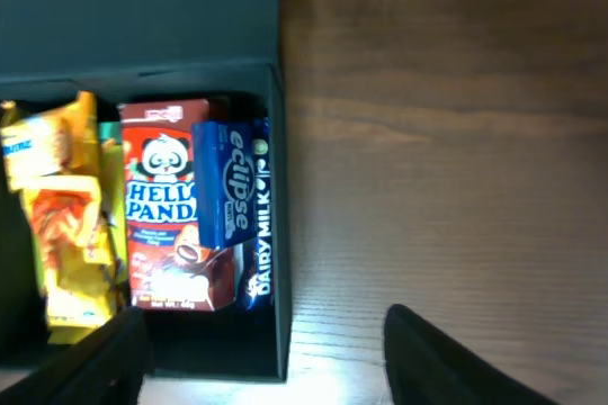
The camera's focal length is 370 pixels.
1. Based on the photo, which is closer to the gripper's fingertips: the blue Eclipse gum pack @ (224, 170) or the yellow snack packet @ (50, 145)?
the blue Eclipse gum pack
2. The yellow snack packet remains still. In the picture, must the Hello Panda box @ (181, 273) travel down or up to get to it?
up
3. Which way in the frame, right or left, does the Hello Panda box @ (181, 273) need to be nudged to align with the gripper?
right
